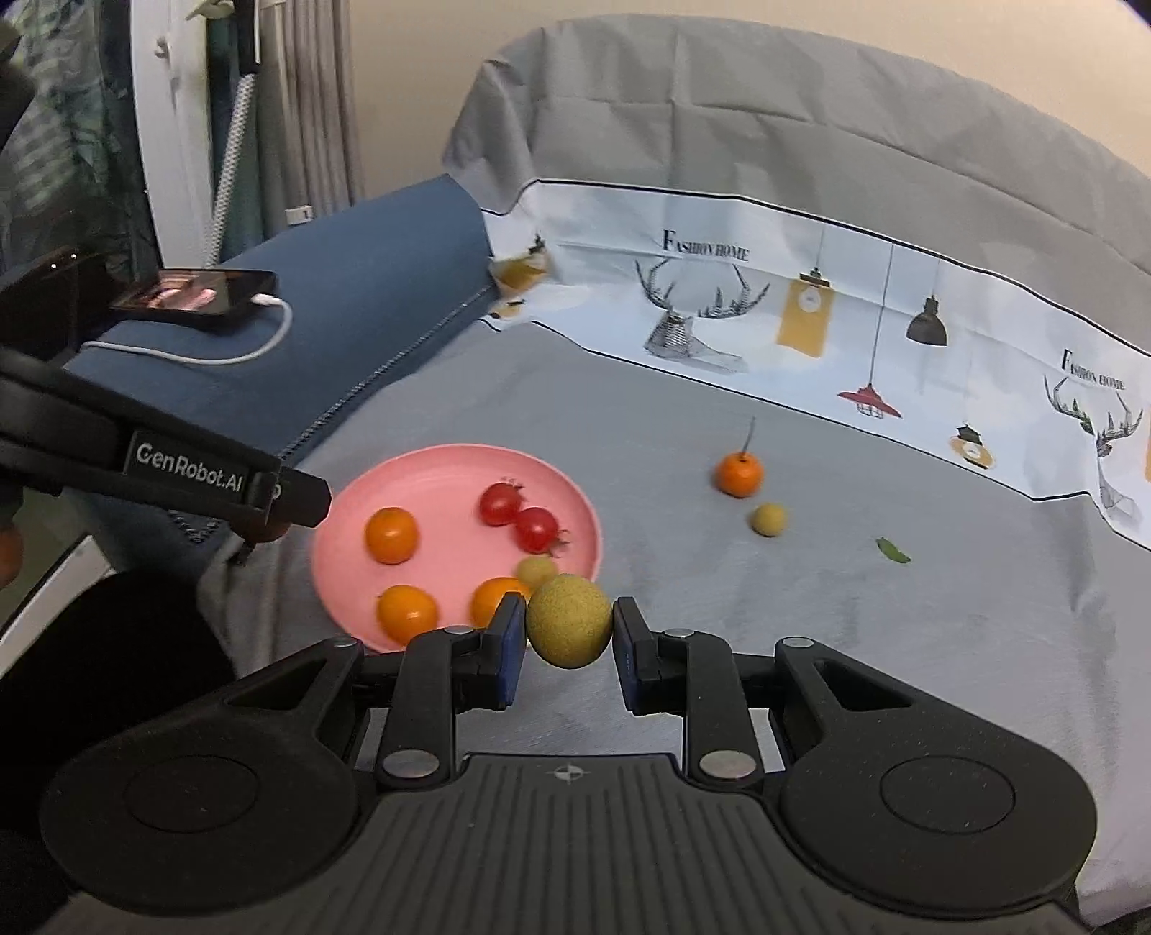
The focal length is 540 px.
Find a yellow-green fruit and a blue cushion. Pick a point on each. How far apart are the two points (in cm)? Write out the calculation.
Yellow-green fruit: at (569, 611), depth ≈ 13.6 cm
Blue cushion: at (381, 280), depth ≈ 48.5 cm
Offset in the image plane ≈ 29.8 cm
Depth offset = 48.5 - 13.6 = 34.9 cm
Total distance = √(offset in the image plane² + depth offset²) = √(29.8² + 34.9²) = 45.9 cm
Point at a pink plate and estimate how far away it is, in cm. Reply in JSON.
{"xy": [441, 482], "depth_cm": 42.7}
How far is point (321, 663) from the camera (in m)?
0.083
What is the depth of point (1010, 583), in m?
0.357
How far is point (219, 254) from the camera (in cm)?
69.1
